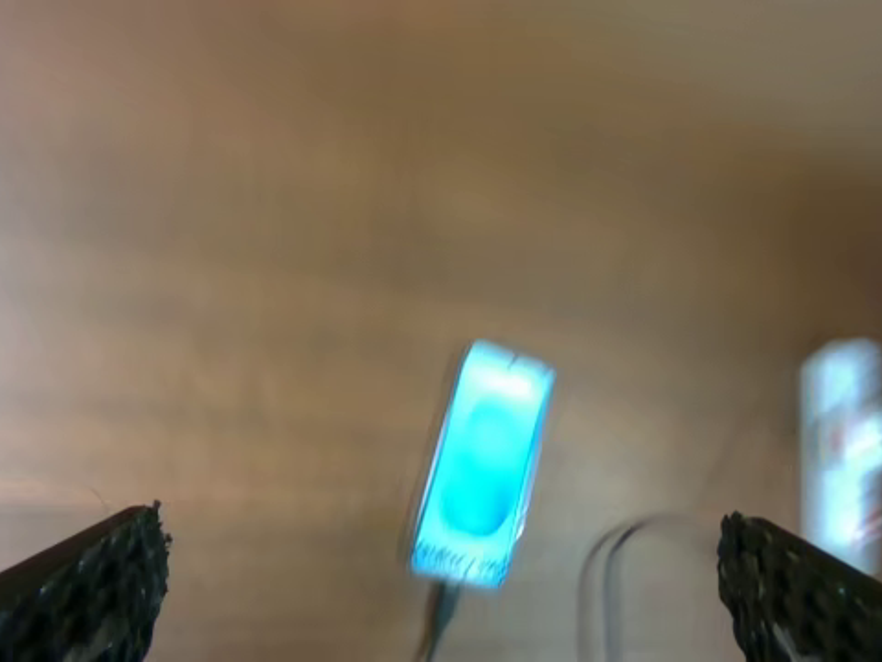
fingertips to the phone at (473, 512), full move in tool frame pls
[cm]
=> Right by 1.2 cm, down by 21.0 cm and forward by 23.3 cm
